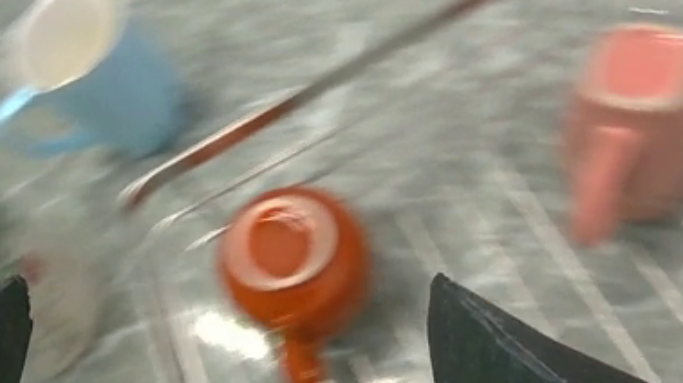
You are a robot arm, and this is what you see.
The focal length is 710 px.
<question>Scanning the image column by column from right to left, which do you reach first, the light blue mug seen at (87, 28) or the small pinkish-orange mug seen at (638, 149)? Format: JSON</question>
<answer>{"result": "the small pinkish-orange mug"}</answer>
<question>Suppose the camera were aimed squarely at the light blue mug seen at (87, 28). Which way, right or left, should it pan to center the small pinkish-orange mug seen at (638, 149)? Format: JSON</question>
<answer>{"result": "right"}</answer>
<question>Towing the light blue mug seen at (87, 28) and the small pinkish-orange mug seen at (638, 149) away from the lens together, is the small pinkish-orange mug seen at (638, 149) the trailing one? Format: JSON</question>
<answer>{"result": "yes"}</answer>
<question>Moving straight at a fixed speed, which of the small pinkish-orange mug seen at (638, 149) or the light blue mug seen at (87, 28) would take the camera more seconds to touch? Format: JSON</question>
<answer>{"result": "the light blue mug"}</answer>
